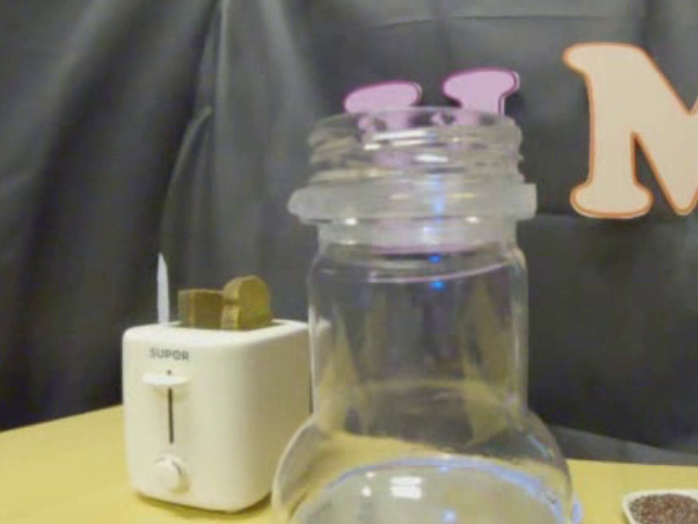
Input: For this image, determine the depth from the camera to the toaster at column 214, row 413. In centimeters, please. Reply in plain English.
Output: Along the camera's viewing axis, the toaster at column 214, row 413 is 38.6 centimeters out.
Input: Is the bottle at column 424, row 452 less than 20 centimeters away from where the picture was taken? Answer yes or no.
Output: yes
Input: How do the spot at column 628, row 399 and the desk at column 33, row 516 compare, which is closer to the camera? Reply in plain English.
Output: Between the spot at column 628, row 399 and the desk at column 33, row 516, the one that comes first in depth is the desk at column 33, row 516.
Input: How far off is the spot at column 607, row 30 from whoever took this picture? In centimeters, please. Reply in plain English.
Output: The distance from the camera to the spot at column 607, row 30 is 72.5 centimeters.
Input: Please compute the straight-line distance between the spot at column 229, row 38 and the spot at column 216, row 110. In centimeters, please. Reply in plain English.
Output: The segment joining the spot at column 229, row 38 and the spot at column 216, row 110 has a length of 20.8 centimeters.
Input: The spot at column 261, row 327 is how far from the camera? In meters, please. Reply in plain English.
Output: Looking through the camera, the spot at column 261, row 327 is about 0.497 meters away.
